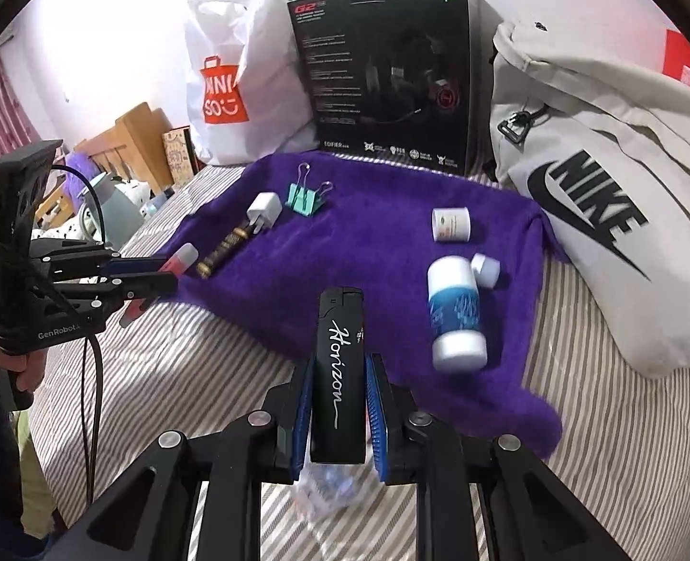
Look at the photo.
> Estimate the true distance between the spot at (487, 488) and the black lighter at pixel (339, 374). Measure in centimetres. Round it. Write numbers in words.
Seven centimetres
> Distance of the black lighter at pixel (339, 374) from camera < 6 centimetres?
No
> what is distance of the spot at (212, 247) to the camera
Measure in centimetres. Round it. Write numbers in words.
Thirty centimetres
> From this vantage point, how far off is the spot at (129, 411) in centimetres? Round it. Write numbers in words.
Twenty centimetres
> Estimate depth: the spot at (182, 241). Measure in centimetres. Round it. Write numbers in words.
Twenty-eight centimetres
